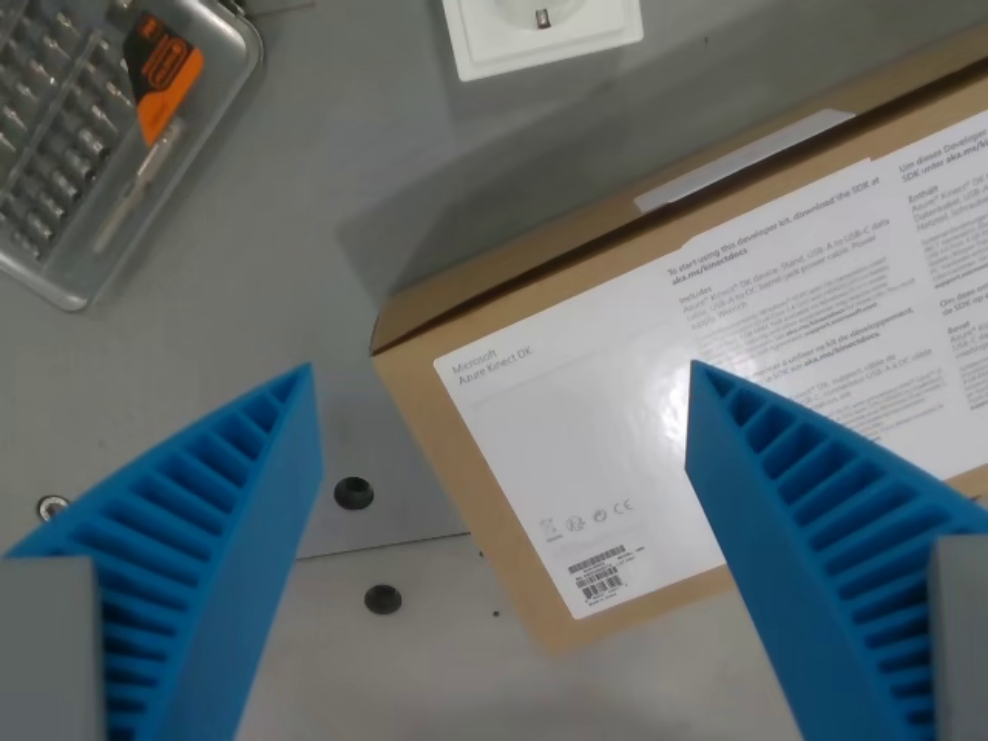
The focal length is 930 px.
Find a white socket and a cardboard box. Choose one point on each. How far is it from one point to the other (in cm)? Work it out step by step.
White socket: pixel (496, 34), depth ≈ 29.9 cm
Cardboard box: pixel (516, 281), depth ≈ 32.7 cm
Offset across the image ≈ 7.6 cm
Depth offset = 32.7 − 29.9 = 2.8 cm
Straight-line distance = √(offset across the image² + depth offset²) = √(7.6² + 2.8²) = 8.1 cm
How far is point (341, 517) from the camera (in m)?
0.434
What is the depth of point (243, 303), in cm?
38.9
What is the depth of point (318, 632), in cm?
46.3
